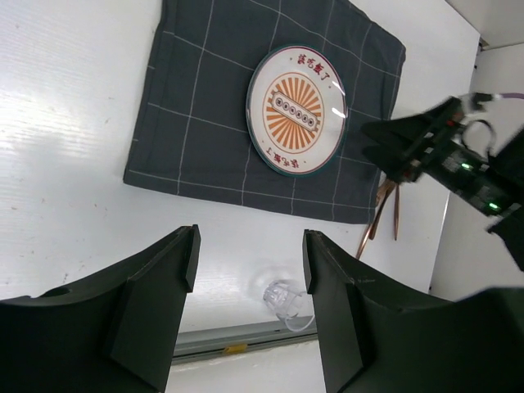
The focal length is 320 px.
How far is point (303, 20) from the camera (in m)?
0.486
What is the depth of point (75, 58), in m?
0.341
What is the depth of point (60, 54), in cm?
33.3
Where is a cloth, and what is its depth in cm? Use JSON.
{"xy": [193, 151], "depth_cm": 42.8}
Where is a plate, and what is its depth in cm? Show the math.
Location: (295, 106)
Opposite edges: (296, 46), (296, 175)
Apparent size = 175 - 46 = 129 px
Actual size ~ 19.4 cm
Depth = focal length * actual size / apparent size = 320 * 19.4 / 129 = 48.1 cm
